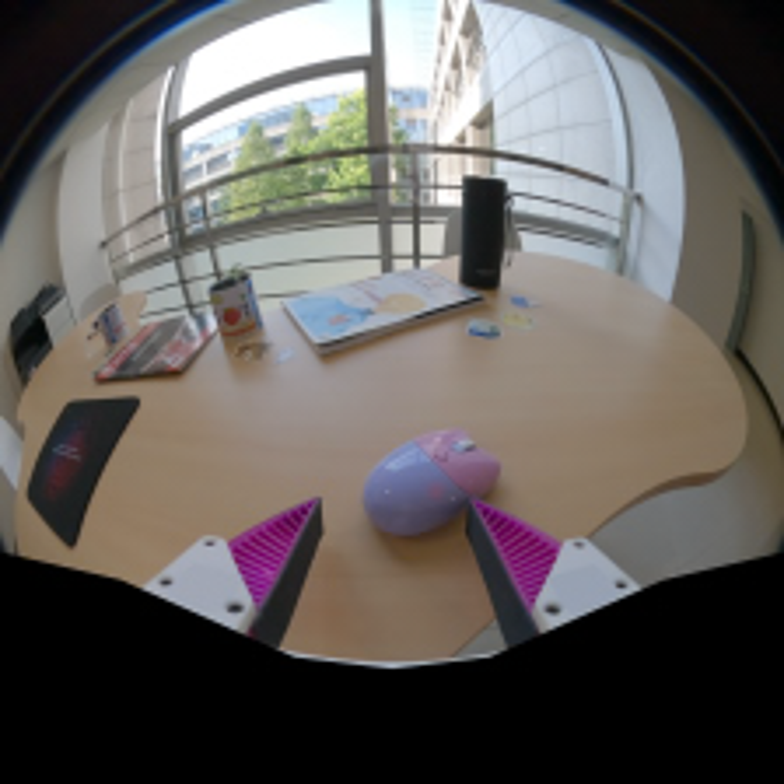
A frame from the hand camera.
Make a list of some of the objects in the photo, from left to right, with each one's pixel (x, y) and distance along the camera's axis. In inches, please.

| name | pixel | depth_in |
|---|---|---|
| red magazine | [169, 344] | 16.4 |
| decorated mug | [232, 302] | 14.9 |
| illustrated book | [341, 316] | 16.6 |
| purple and pink computer mouse | [421, 484] | 7.1 |
| black cylindrical speaker | [484, 201] | 16.6 |
| small yellow sticker | [523, 320] | 17.0 |

